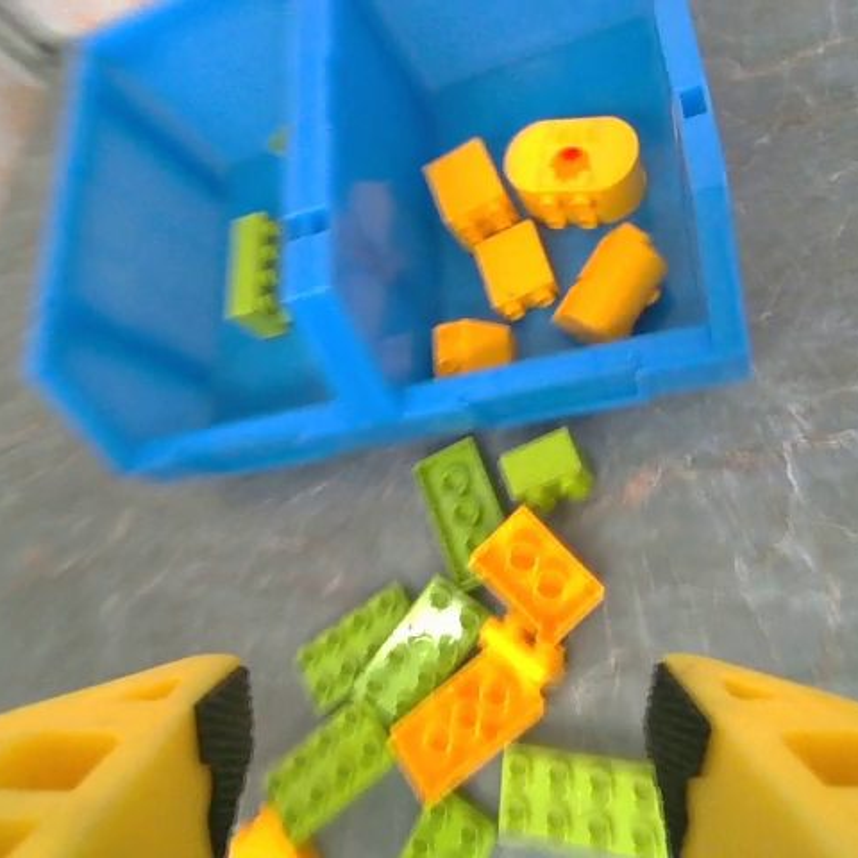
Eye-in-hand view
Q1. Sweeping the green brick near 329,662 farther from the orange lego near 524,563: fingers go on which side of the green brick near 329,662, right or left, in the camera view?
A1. Right.

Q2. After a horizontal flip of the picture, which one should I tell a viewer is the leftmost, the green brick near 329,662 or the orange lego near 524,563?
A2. The orange lego.

